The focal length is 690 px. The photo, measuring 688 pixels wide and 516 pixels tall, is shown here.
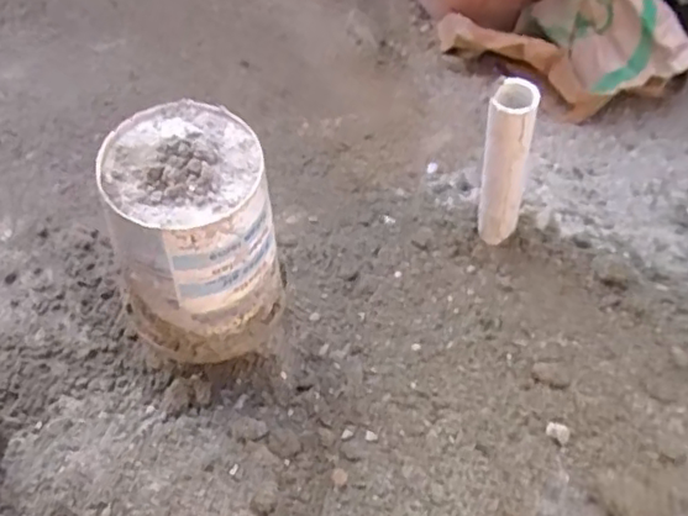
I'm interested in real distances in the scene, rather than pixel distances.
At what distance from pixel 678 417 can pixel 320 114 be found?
45.4 centimetres

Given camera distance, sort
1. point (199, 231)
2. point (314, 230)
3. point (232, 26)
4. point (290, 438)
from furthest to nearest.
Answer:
point (232, 26) → point (314, 230) → point (290, 438) → point (199, 231)

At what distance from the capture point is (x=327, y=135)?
2.409 ft

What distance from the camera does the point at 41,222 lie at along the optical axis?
0.67 meters

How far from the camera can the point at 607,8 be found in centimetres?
67.1

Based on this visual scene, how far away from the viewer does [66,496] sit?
1.474 ft

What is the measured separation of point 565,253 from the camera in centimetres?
59.0

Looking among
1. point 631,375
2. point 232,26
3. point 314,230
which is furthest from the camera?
point 232,26

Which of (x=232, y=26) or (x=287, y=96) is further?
(x=232, y=26)

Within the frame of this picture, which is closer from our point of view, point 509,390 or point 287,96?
point 509,390

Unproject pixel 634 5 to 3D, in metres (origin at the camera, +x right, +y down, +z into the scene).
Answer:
(0.276, -0.240, 0.657)

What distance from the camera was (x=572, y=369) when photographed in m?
0.55

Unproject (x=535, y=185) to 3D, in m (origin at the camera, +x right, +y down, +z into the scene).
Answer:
(0.182, -0.069, 0.656)

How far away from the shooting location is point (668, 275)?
2.011 ft

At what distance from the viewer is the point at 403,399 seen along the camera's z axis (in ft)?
1.72

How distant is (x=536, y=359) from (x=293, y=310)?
205 mm

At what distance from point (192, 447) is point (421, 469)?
158 millimetres

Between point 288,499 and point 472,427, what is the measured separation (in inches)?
5.59

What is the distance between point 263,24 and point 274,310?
476 mm

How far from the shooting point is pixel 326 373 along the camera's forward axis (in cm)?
54.8

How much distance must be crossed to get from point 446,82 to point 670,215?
0.28m

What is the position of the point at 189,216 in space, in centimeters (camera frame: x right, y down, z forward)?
(-8.7, -2.3, 38.9)

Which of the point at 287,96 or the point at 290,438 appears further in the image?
the point at 287,96
